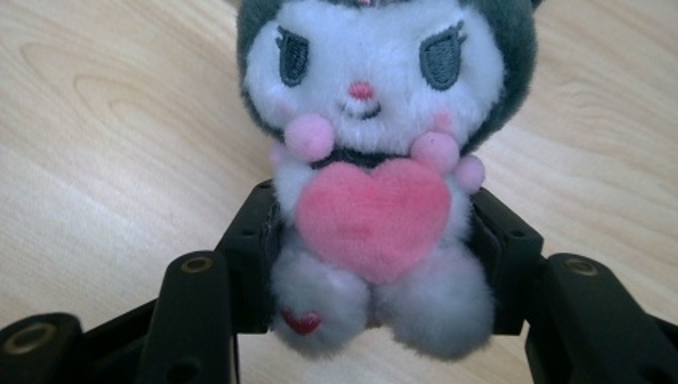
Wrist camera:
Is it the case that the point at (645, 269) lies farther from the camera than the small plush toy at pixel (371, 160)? yes
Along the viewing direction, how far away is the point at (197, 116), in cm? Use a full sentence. The point at (197, 116) lies at roughly 18.1 centimetres from the camera.
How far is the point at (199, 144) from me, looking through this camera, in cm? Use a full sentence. The estimated depth of the point at (199, 144) from the camera is 18.1 centimetres.
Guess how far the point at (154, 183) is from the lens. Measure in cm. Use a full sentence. In camera coordinates, the point at (154, 183) has a depth of 17.9 centimetres.
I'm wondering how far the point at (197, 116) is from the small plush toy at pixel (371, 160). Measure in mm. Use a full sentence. The distance separating the small plush toy at pixel (371, 160) and the point at (197, 116) is roughly 144 millimetres.
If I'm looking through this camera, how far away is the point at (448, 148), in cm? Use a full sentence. In camera coordinates, the point at (448, 148) has a depth of 6.3 centimetres.
